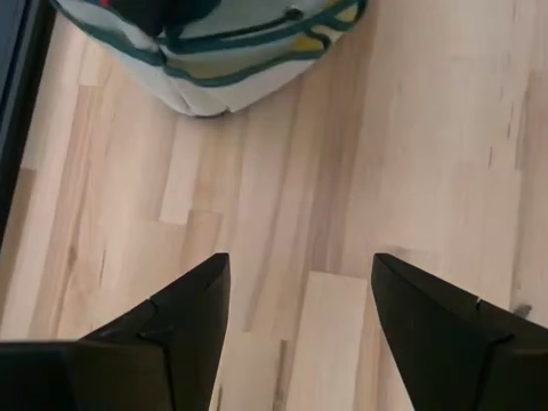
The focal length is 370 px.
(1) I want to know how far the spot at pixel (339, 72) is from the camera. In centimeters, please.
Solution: Approx. 28.1 cm
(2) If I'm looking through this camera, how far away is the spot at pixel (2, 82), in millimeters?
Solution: Approx. 301 mm
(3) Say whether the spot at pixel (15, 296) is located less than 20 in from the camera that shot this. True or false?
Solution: True
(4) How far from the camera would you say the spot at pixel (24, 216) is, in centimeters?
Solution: Approx. 29.8 cm
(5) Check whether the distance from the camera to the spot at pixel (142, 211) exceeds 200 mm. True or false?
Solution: True
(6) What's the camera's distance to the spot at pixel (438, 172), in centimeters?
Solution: Approx. 26.2 cm
